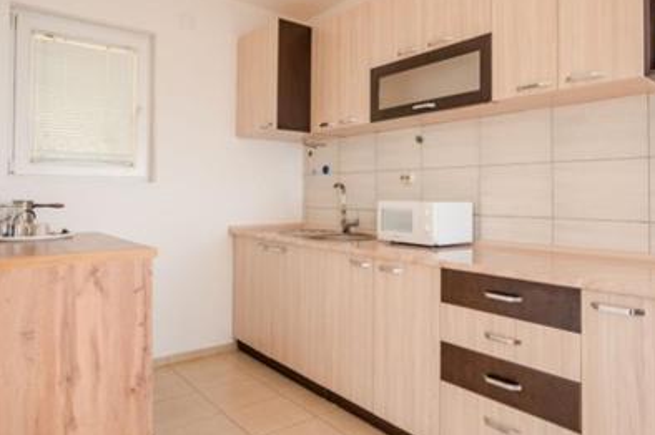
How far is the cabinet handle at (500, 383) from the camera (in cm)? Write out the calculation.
Opposite edges: (483, 378), (522, 389)
Physical size ≈ 14.1 cm
Size in pixels = √((522 - 483)² + (389 - 378)²) = 41 px
Focal length ≈ 470 px
Depth = focal length × physical size / size in pixels = 470 × 14.1 / 41 = 161.6 cm
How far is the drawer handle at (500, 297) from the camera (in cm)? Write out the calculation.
Opposite edges: (483, 294), (523, 301)
Physical size ≈ 14.1 cm
Size in pixels = √((523 - 483)² + (301 - 294)²) = 41 px
Depth = focal length × physical size / size in pixels = 470 × 14.1 / 41 = 161.6 cm
